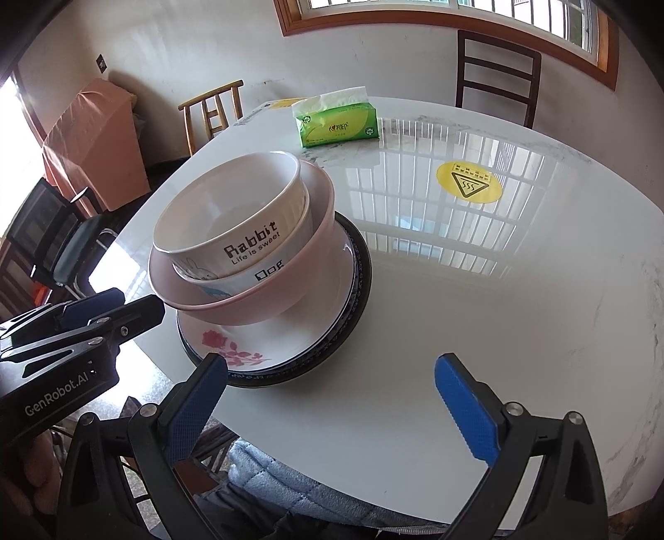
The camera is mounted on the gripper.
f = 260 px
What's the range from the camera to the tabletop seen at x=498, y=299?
Approximately 203 mm.
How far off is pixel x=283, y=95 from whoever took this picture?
Depth: 1075 mm.
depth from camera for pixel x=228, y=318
The depth is 141 mm.
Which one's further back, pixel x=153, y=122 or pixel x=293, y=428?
The farther one is pixel x=153, y=122.
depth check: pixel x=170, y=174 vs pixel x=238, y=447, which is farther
Pixel x=170, y=174, by depth.
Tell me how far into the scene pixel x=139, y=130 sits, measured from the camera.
Maybe 1367 mm.
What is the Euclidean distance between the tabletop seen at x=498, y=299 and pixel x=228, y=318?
226 mm or so.
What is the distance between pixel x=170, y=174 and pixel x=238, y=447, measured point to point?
I get 2274 mm.
